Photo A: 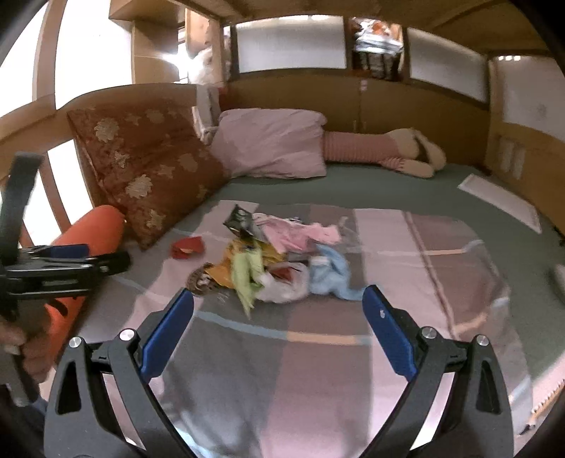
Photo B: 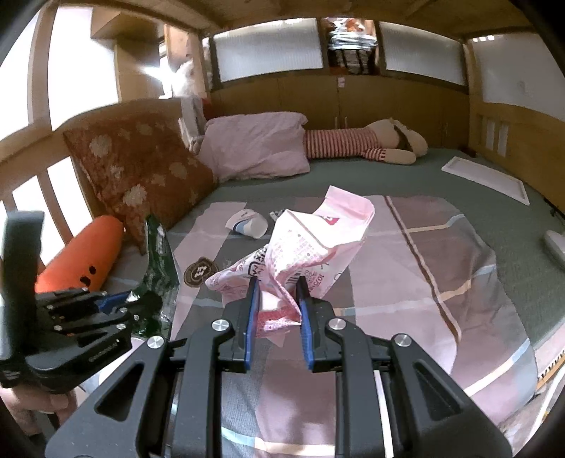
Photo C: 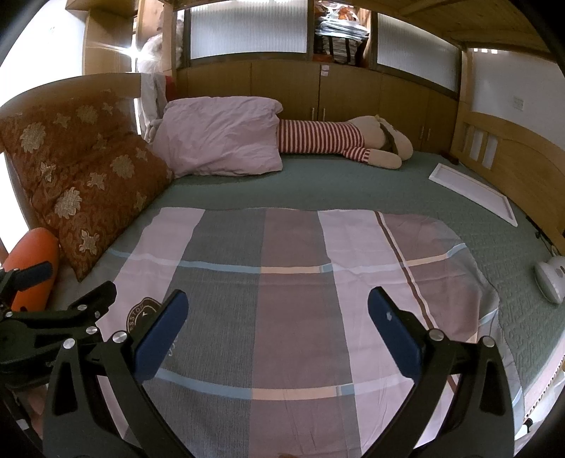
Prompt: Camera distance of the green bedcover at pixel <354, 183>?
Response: Approx. 65.9 cm

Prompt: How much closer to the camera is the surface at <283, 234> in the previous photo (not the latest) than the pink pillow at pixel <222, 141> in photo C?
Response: 55.3 cm

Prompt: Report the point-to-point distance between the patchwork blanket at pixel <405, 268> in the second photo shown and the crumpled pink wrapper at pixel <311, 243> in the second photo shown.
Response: Approx. 32.4 cm

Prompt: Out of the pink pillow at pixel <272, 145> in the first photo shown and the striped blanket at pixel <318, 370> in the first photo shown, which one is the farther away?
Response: The pink pillow

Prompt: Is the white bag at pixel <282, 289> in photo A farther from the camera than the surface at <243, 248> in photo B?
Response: No

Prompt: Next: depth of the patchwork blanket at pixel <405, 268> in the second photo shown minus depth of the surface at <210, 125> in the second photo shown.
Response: Approx. -58.3 cm

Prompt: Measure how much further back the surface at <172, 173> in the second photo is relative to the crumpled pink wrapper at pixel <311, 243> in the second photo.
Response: Approx. 48.5 cm

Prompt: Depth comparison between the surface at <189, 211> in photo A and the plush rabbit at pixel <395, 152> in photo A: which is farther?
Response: The plush rabbit at pixel <395, 152> in photo A

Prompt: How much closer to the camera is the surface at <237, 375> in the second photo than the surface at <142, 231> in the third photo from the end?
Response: 22.6 cm

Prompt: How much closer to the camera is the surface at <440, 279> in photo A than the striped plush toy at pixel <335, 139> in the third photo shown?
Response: 52.0 cm

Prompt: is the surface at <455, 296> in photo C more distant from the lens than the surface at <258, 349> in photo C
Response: Yes

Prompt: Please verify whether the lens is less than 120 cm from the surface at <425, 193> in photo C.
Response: Yes

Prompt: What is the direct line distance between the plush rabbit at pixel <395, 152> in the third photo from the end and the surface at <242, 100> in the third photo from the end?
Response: Approx. 95.9 cm

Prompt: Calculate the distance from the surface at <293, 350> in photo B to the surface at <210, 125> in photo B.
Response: Approx. 101.2 cm

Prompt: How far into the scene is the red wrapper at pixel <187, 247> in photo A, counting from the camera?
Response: Approx. 41.5 cm

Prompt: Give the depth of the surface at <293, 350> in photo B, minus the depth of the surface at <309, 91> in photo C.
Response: -77.0 cm

